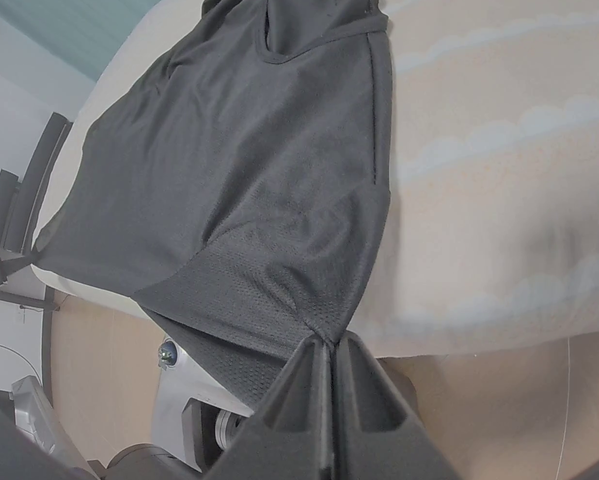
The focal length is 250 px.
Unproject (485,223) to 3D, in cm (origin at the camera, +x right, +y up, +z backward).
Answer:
(8.2, 0.5, -9.4)

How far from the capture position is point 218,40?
0.812ft

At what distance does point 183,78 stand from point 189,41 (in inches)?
2.78

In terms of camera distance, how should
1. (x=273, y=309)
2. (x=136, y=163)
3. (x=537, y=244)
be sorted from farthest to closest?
(x=136, y=163) → (x=273, y=309) → (x=537, y=244)

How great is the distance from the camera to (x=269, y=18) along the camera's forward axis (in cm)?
19.3

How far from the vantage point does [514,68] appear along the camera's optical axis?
91 mm

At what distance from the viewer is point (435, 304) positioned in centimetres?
10.2

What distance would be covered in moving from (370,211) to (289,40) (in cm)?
17.9

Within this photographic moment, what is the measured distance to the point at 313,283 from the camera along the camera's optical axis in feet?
0.385

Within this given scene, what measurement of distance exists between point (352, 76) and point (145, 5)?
2.073m

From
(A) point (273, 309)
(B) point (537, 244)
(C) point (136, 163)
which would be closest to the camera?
(B) point (537, 244)

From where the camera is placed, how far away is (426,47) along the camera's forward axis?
12.2cm

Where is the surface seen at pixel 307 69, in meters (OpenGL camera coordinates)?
(0.004, 0.116, -0.149)

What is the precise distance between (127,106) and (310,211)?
1.320 ft

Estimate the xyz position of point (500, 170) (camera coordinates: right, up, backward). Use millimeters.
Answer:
(93, 30, -92)

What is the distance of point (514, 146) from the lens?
0.089 metres

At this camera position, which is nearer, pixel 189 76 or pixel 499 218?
pixel 499 218

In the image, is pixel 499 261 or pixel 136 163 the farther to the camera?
pixel 136 163

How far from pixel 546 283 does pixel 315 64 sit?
185 mm

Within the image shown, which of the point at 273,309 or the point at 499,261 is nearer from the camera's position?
the point at 499,261

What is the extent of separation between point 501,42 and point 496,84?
39 mm

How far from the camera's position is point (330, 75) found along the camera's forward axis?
14.7 cm

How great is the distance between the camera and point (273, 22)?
18.8cm
